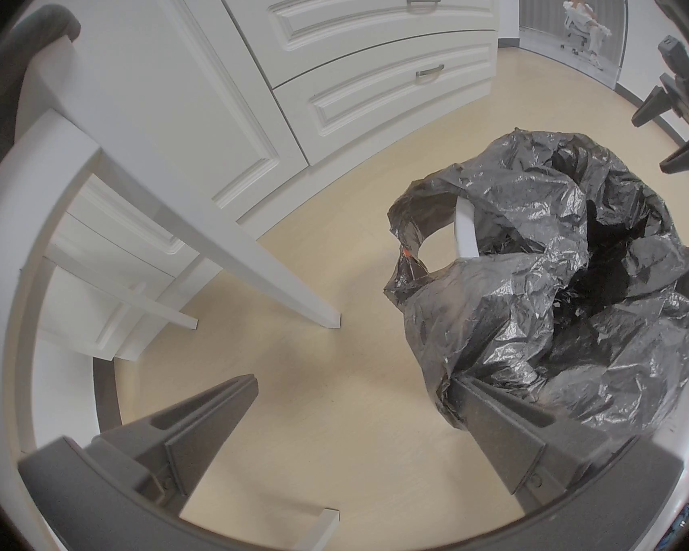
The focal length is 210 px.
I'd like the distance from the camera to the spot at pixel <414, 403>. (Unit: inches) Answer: 10.4 inches
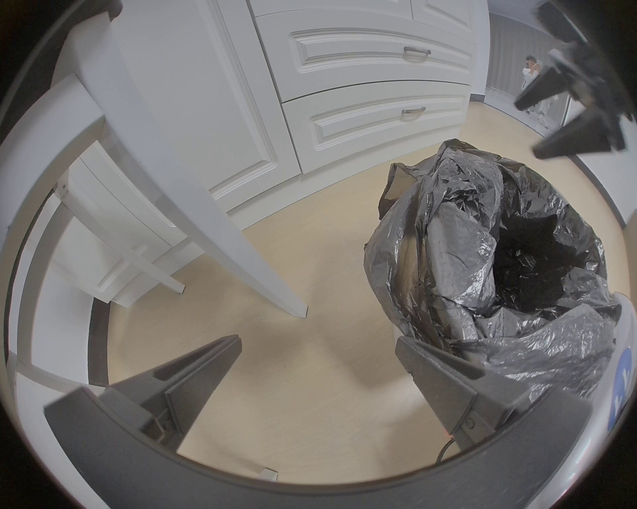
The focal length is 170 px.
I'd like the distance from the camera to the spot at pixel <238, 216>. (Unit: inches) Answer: 17.0 inches
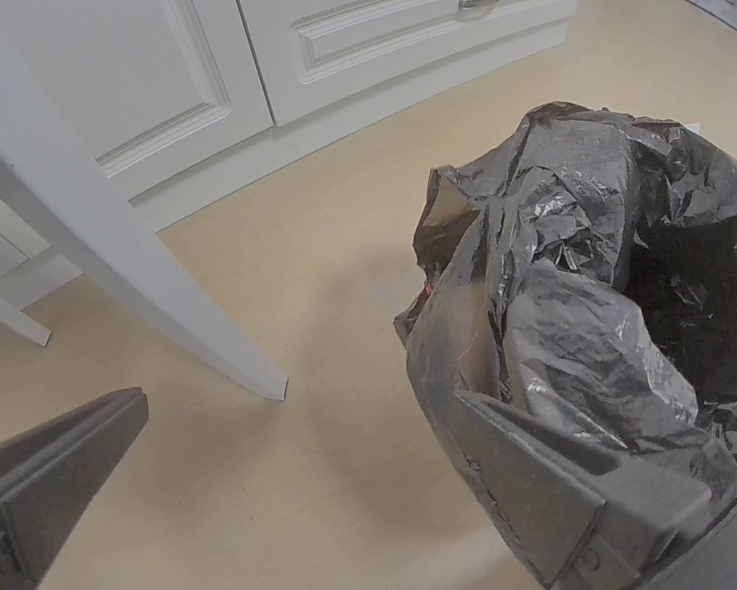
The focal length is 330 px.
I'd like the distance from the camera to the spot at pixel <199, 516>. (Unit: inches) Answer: 11.0 inches
